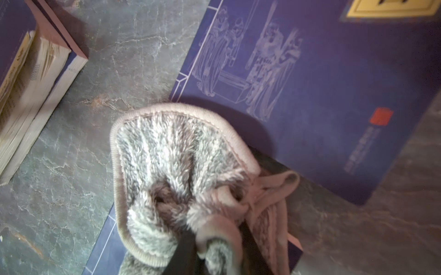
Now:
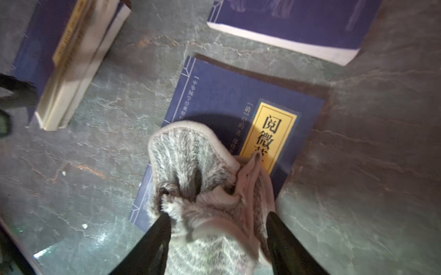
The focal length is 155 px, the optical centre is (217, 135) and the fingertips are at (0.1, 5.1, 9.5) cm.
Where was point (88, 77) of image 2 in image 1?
[34, 130]
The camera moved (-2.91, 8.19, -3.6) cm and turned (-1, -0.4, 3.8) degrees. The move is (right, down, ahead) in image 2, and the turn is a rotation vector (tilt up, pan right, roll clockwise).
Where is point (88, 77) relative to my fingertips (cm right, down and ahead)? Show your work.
Same point in image 1: (34, 130)
Lens distortion: small
Without the rotation = (34, 130) rotated by (1, 0.4, -3.8) degrees = (37, 139)
Shift in y = 139 - 77 = 62 px
Pixels from centre = 139 - 135 = 4 px
Depth = (focal length × move down - pixels from centre × move ahead) / shift = (155 × 8.19 - 4 × (-3.6)) / 62 = (1269.45 - (-14.4)) / 62 = 1283.85 / 62 = 20.7 cm
Right of the camera ≈ -17.4 cm
Down from the camera ≈ -7.2 cm
Offset = (right, down, depth) - fingertips = (-17.4, -7.2, 20.7) - (0.1, 5.1, 9.5) = (-17.5, -12.3, 11.2) cm
Would the fingertips close on that exact spot? no
